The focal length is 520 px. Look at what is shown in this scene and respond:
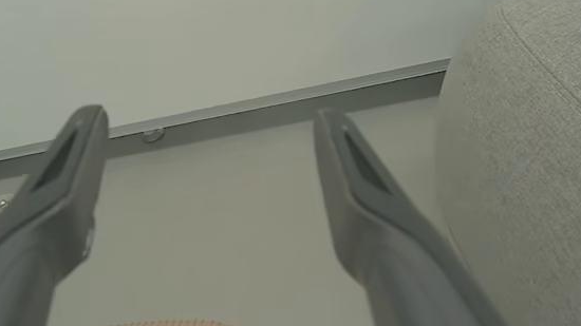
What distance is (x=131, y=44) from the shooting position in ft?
2.23

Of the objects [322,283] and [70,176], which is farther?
[322,283]

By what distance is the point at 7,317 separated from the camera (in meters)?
0.07

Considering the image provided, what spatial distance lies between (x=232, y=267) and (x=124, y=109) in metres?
0.28

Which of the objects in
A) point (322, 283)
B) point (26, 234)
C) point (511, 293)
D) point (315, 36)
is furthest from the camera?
point (315, 36)

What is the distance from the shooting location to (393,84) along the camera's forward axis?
0.86 metres

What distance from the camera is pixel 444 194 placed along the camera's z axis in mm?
513

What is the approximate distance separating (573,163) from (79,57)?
598 mm

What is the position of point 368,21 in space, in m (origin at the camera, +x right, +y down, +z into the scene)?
(0.103, -0.188, 0.697)

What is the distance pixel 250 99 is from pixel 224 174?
11.9 centimetres

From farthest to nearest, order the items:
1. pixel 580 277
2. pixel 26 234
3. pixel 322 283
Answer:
pixel 322 283
pixel 580 277
pixel 26 234

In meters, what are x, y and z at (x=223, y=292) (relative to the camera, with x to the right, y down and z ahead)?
(-0.082, 0.155, 0.647)

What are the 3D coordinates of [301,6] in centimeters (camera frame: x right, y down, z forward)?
(1.6, -20.3, 66.9)

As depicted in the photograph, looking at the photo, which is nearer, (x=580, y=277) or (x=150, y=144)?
(x=580, y=277)

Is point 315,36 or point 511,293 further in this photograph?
point 315,36

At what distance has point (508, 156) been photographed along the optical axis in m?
0.36

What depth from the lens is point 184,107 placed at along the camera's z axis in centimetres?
76.6

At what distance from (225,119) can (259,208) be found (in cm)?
20.5

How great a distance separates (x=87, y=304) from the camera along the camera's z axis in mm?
665

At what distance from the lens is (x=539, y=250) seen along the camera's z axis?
13.08 inches

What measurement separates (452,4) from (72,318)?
2.073 ft

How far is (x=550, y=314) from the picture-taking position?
334 mm

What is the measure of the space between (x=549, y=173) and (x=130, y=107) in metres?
0.58
